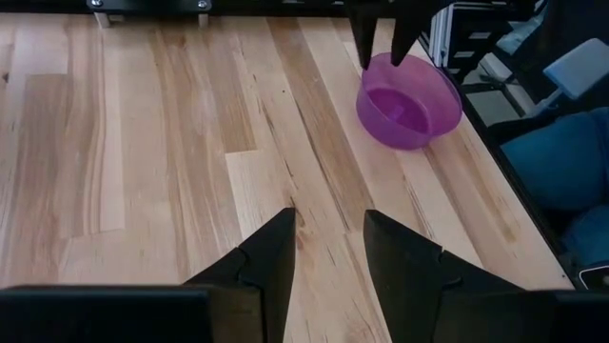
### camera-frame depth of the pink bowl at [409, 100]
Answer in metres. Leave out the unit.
0.397

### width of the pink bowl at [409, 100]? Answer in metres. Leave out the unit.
0.117

